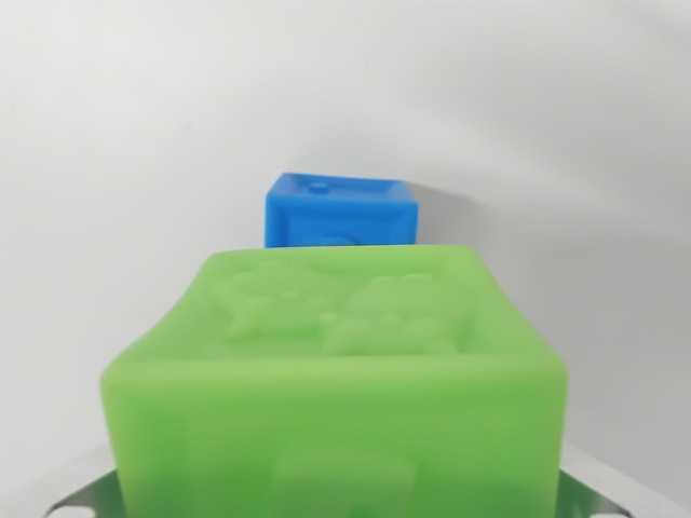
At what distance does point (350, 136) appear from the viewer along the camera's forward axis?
0.234m

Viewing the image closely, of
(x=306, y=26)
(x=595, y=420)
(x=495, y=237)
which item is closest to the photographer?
(x=306, y=26)

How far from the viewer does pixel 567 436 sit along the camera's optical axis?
0.274 metres

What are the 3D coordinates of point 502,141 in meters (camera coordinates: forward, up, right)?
(0.235, 0.051, 0.064)

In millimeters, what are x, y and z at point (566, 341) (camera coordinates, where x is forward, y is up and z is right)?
(260, -38, 100)

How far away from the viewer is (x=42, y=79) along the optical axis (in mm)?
226

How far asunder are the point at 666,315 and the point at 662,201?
0.055m

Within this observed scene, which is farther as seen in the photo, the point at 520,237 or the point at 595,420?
the point at 595,420

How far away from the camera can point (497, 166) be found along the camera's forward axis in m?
0.238

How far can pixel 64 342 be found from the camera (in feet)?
0.847

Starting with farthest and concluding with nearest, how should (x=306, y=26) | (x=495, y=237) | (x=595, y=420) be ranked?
(x=595, y=420), (x=495, y=237), (x=306, y=26)

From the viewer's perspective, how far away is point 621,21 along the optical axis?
0.222 m

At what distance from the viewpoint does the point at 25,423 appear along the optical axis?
270 mm

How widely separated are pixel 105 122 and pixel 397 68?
125 mm

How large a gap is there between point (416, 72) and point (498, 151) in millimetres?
48

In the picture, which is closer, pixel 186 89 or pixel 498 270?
pixel 186 89

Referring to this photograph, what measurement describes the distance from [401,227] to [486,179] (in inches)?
2.60

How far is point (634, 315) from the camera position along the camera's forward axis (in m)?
0.256

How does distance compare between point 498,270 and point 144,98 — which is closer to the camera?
point 144,98

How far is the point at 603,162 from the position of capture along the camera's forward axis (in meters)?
0.237

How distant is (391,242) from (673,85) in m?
0.140

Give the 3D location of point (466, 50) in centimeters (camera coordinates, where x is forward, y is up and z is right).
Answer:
(22.5, 8.6, 4.6)

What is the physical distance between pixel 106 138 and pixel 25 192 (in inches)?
1.74
